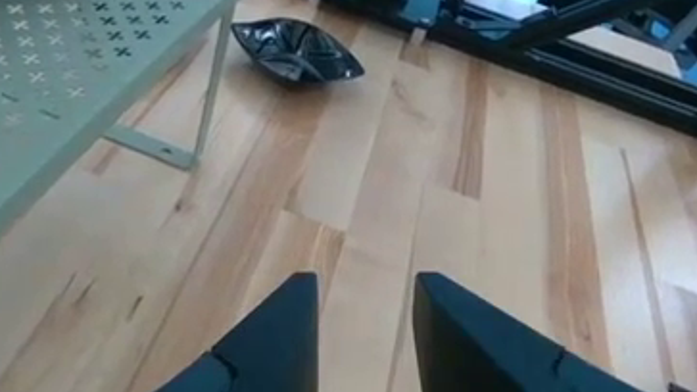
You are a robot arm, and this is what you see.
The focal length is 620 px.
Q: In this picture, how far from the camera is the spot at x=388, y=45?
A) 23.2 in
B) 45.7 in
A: A
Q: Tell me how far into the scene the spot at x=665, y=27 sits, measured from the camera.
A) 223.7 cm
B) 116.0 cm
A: A
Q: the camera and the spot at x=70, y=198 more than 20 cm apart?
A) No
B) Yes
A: B
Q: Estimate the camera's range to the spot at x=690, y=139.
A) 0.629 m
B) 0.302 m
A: A
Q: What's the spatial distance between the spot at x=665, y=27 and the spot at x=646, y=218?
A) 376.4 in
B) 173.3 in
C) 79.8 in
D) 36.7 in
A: C
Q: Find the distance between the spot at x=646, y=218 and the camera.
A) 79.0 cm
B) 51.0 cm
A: B
